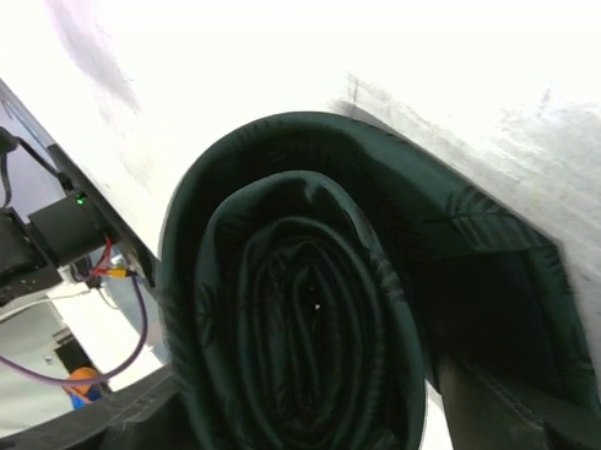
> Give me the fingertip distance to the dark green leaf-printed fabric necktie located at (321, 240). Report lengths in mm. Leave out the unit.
44
